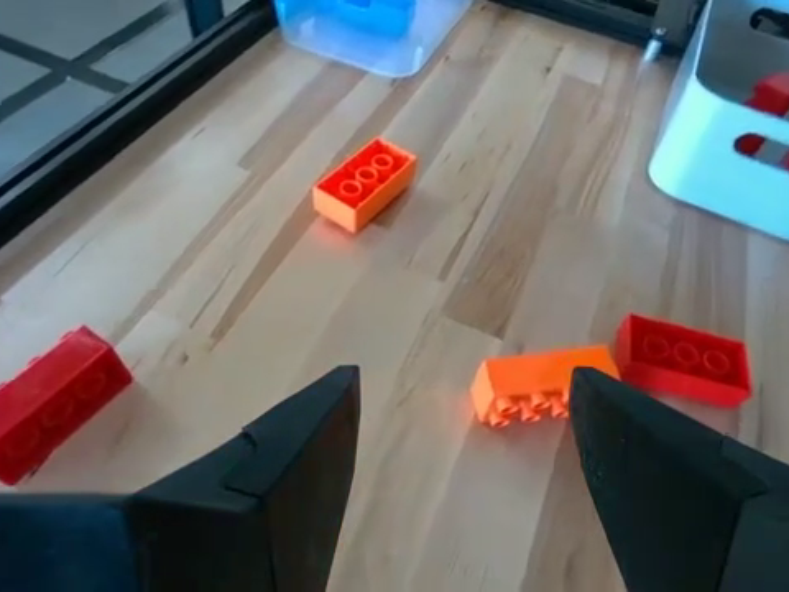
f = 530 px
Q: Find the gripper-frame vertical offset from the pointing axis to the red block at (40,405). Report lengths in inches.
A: 2.3in down
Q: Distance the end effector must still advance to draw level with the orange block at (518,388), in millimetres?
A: 119mm
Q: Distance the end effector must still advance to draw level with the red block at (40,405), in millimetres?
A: 90mm
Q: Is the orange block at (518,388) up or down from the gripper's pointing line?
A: down
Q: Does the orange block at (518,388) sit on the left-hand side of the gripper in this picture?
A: no
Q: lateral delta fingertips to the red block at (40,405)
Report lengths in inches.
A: 6.6in to the left
